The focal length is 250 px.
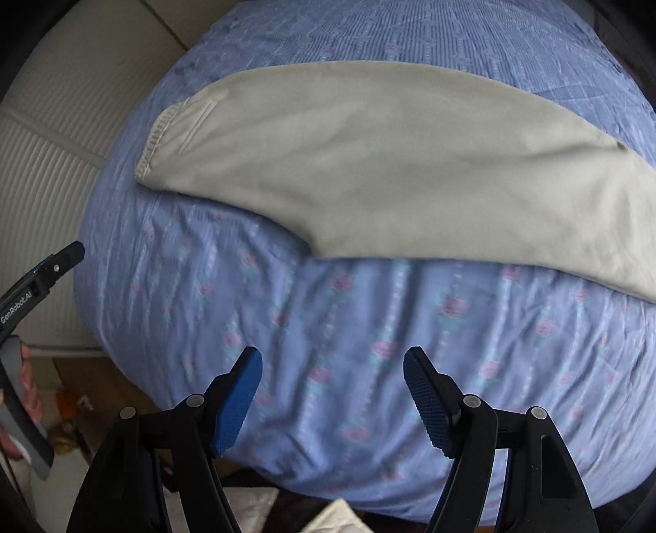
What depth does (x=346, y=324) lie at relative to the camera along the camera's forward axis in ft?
0.691

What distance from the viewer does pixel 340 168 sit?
0.219 metres

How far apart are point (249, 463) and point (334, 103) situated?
1.418ft

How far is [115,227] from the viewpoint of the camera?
0.323 meters

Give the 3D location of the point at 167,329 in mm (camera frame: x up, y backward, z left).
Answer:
(-61, -259, 199)

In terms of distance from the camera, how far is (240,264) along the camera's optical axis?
243 millimetres

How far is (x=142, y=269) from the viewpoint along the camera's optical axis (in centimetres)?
28.6

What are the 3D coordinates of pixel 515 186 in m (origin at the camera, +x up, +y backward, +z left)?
(0.088, -0.179, -0.177)

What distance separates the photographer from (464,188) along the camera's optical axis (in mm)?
191

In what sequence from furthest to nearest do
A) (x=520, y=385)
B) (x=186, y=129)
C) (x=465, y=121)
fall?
(x=186, y=129)
(x=465, y=121)
(x=520, y=385)

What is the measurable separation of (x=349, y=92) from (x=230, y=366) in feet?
1.085

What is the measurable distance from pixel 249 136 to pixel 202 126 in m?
0.094

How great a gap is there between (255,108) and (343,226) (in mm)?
212

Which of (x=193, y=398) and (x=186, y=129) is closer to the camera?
(x=193, y=398)

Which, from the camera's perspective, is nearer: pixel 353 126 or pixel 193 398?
pixel 193 398

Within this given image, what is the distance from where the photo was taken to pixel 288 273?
22.8 centimetres

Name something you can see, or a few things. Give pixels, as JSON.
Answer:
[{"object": "floor", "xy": [112, 393]}]

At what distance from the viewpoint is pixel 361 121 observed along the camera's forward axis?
0.733ft
